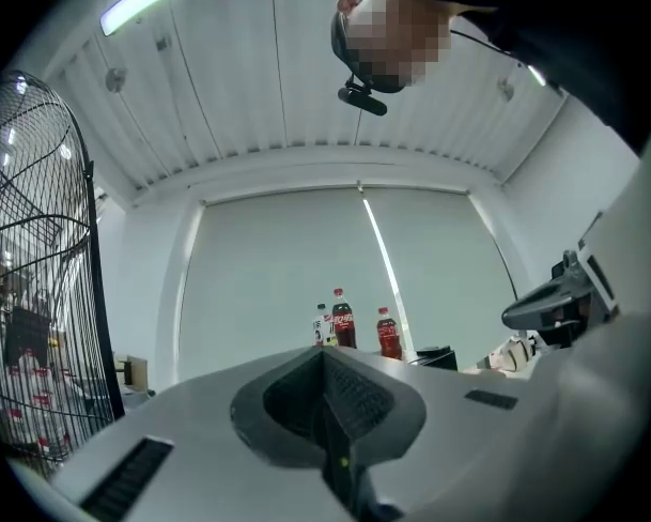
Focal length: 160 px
Determine whether the surface at x=173, y=275 is positioned farther from the camera than the surface at x=442, y=188. Return JSON. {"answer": false}
Determine whether the surface at x=256, y=279 is positioned farther from the camera than the surface at x=376, y=136. Return JSON. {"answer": false}
Work out how far the surface at x=442, y=188 is from the surface at x=173, y=275. Answer in cm. Round it. Return JSON. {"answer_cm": 305}
What's the depth of the surface at x=322, y=168 in this frame in cm? Round it. Return JSON. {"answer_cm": 157}
The surface at x=293, y=217: less than 200 centimeters from camera? Return JSON. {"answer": true}
In this picture, how far from the camera is the surface at x=184, y=164 in cm? Round it. Return JSON. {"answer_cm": 131}
